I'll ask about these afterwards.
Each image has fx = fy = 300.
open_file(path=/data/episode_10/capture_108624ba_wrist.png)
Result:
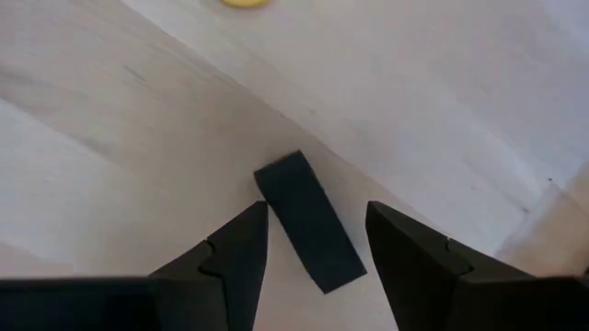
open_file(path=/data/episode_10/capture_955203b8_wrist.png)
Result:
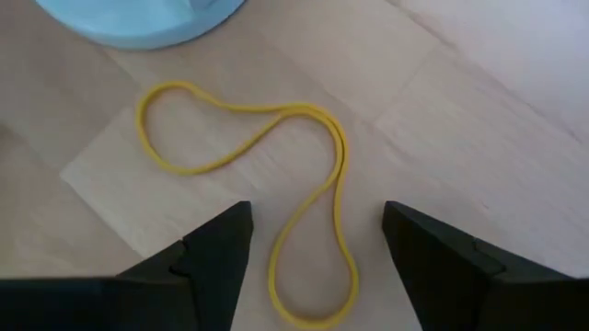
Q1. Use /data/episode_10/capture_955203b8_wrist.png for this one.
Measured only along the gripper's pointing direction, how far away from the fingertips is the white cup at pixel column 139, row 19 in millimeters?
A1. roughly 24 mm

